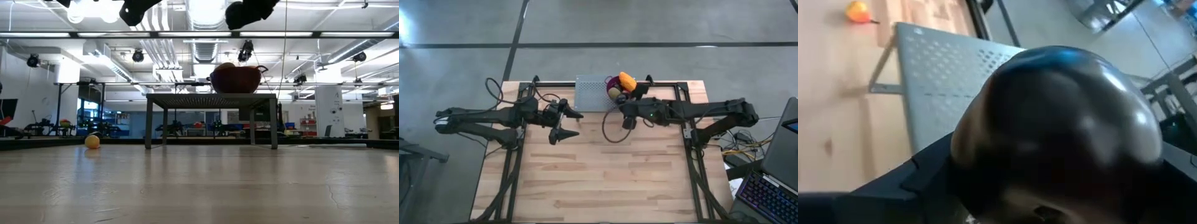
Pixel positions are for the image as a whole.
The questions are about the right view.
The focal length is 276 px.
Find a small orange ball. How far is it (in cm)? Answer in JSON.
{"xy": [857, 12], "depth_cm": 42.1}
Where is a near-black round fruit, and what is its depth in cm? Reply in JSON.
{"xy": [1058, 133], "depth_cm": 6.8}
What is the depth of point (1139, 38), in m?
4.351
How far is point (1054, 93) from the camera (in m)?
0.070
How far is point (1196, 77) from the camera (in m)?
2.732
